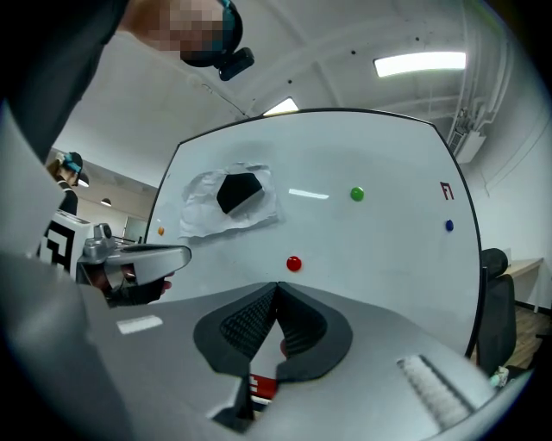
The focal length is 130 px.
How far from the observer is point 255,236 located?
0.293 m

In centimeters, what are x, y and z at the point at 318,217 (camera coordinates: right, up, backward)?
(8.8, 0.1, -27.5)

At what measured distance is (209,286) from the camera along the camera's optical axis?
27.9cm

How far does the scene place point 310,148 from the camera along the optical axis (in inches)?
13.09

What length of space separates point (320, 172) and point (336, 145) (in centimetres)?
11.1

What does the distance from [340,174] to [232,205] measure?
0.271 m

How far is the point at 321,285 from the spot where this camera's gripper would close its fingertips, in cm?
17.6

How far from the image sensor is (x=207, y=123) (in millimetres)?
2293

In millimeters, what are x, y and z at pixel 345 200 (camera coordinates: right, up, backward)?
(152, 40, -272)

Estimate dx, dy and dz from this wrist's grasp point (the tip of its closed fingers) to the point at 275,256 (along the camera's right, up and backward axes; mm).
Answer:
(2, -28, -163)

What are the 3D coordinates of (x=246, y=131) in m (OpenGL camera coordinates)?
(-0.116, 0.318, -0.416)

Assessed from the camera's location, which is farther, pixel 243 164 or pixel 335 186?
pixel 243 164

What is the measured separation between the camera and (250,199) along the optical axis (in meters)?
0.309

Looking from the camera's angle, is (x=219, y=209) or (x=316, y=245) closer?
(x=316, y=245)

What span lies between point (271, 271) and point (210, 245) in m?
0.175

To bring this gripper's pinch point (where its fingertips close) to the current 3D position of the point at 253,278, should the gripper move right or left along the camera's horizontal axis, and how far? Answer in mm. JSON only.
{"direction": "left", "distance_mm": 47}

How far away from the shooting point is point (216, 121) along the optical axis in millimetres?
2274

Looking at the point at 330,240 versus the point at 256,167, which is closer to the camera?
the point at 330,240

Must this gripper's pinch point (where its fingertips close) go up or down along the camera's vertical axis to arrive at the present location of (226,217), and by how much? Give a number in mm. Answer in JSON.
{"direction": "up", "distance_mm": 55}

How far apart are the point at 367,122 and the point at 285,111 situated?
0.298 metres

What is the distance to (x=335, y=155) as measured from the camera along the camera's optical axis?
1.016 feet

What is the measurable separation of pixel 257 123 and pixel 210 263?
49.3 centimetres

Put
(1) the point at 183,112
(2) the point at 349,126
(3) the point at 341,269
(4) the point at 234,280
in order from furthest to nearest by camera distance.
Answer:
(1) the point at 183,112
(2) the point at 349,126
(4) the point at 234,280
(3) the point at 341,269

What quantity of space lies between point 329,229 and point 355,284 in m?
0.124

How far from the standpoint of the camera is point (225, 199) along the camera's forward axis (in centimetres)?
29.5

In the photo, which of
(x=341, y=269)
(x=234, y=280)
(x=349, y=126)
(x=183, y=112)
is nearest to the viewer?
(x=341, y=269)

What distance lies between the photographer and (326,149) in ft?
1.053
